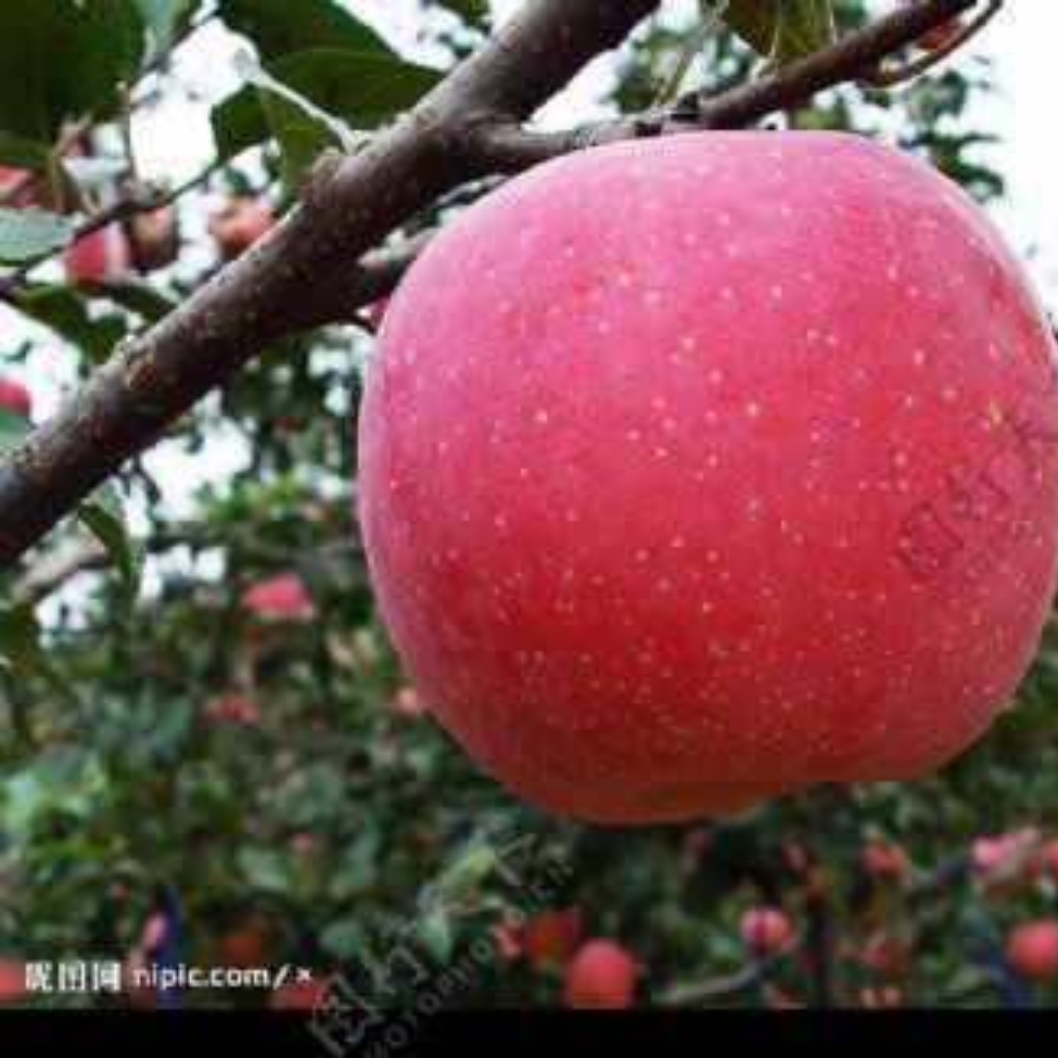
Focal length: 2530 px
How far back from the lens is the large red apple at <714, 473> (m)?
0.322 m.
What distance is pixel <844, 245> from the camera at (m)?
0.328 m.
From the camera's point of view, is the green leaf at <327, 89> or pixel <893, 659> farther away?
The green leaf at <327, 89>.
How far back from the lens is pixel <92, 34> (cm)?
38.4 cm.
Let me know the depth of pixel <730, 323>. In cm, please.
32.4 cm.
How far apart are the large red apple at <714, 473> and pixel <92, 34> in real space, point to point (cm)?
13.2 cm.
